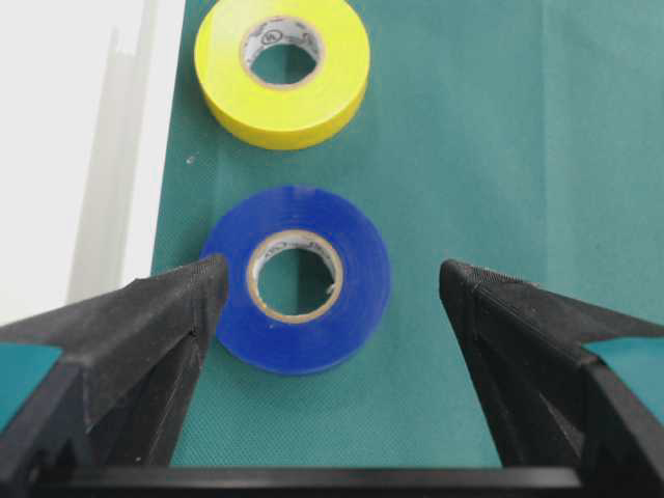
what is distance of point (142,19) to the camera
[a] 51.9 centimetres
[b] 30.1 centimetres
[b] 30.1 centimetres
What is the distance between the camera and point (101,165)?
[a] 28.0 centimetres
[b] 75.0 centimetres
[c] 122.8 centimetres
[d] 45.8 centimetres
[a] 28.0 centimetres
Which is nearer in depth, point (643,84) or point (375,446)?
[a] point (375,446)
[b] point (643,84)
[a] point (375,446)
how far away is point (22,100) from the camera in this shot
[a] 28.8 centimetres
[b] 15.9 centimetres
[a] 28.8 centimetres
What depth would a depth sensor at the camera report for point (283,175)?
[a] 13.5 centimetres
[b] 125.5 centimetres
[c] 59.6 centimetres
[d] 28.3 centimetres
[d] 28.3 centimetres
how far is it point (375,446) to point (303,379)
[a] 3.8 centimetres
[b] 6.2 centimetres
[a] 3.8 centimetres
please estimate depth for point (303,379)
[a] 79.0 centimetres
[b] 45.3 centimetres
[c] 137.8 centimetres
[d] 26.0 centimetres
[d] 26.0 centimetres
